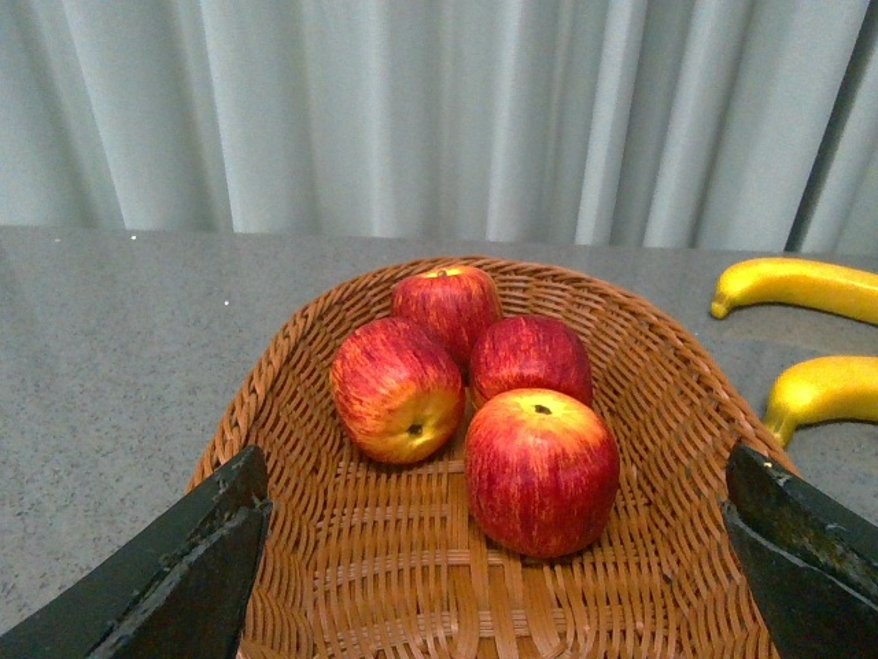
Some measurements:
Operator: Is the apple basket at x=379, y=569 less than 390 mm away from the gripper tips or not?
[1] Yes
[2] No
Robot: [1] Yes
Operator: Tell me the gap between the fingertips and the banana at x=833, y=387.
[1] 599 mm
[2] 106 mm
[3] 336 mm
[4] 188 mm
Robot: [3] 336 mm
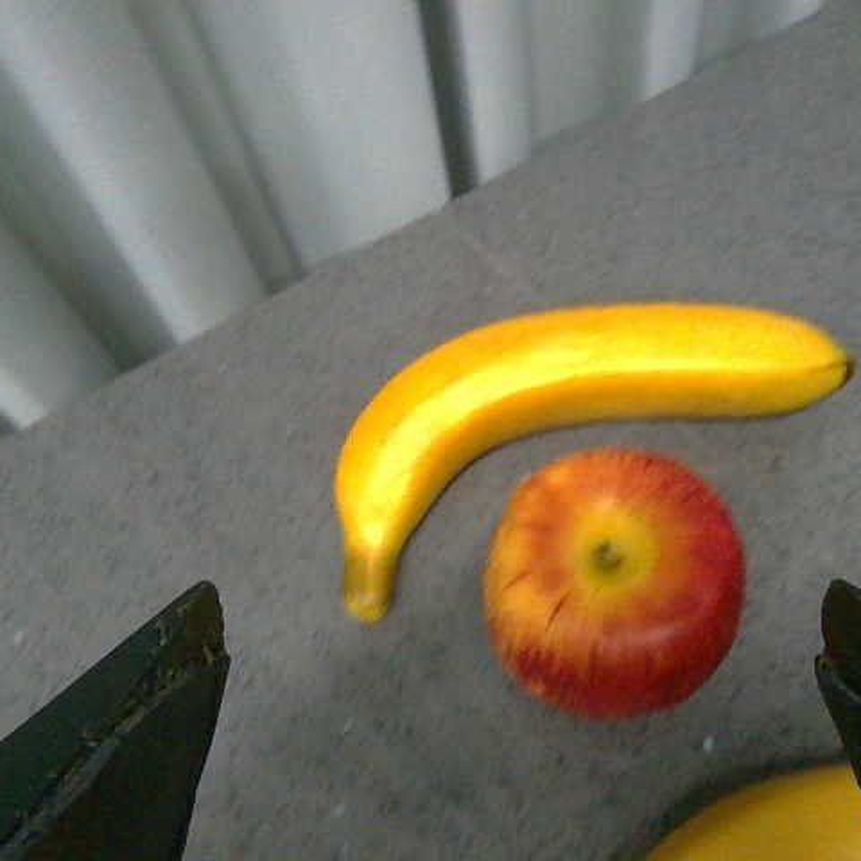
Operator: Is the banana at x=513, y=377 less than 200 mm away from the gripper tips or not?
[1] Yes
[2] No
Robot: [1] Yes
Operator: Tell me the gap between the fingertips and the apple.
[1] 27 mm
[2] 79 mm
[3] 46 mm
Robot: [2] 79 mm
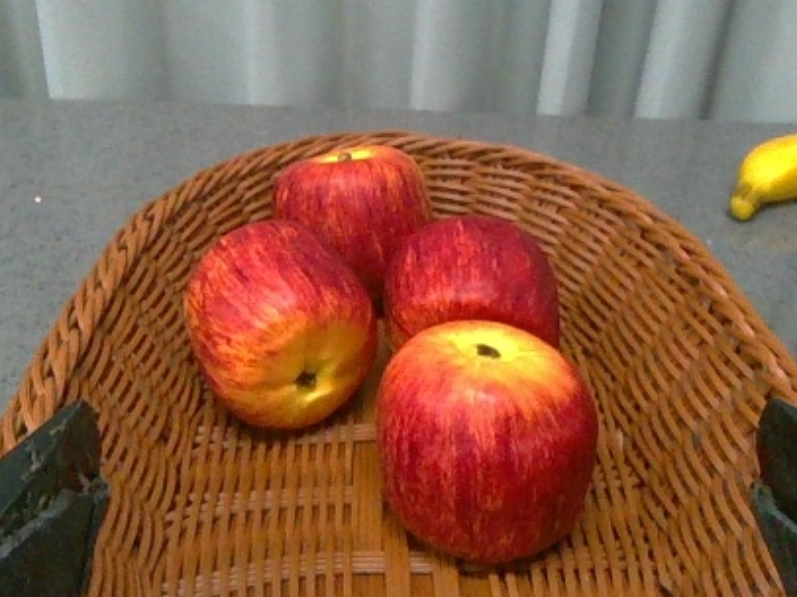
Operator: Is the apple basket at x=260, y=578 less than 300 mm away from the gripper tips or not?
[1] No
[2] Yes
Robot: [2] Yes
